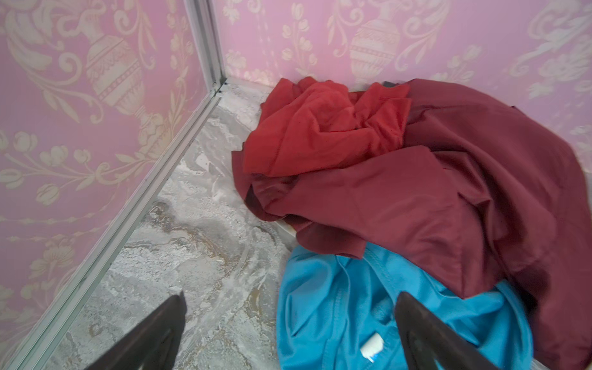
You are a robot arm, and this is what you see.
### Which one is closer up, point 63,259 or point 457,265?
Point 457,265.

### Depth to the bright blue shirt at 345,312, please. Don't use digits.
Two hundred thirty-seven millimetres.

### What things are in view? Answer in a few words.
Crumpled fabric items, patterned walls, marbled surface, gripper fingers

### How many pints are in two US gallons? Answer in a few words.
16 US pints

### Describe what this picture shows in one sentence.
Crumpled red, maroon and bright blue cloth items lie in a pile on a grey marble-patterned surface, next to pink walls with a pale floral design, with two dark gripper fingers at the bottom edge.

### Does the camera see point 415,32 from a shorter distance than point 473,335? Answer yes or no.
No.

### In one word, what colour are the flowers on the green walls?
Cream (the walls are pink, not green)

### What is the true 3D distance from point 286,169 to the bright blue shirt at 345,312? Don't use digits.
One hundred sixty-seven millimetres.

